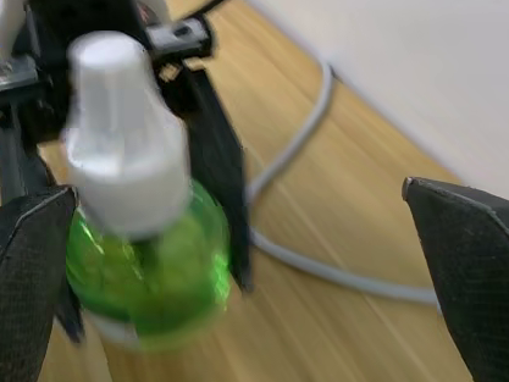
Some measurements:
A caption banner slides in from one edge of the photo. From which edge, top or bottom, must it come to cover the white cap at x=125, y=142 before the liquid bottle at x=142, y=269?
top

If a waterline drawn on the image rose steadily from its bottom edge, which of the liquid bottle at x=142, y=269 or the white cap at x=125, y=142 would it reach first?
the liquid bottle

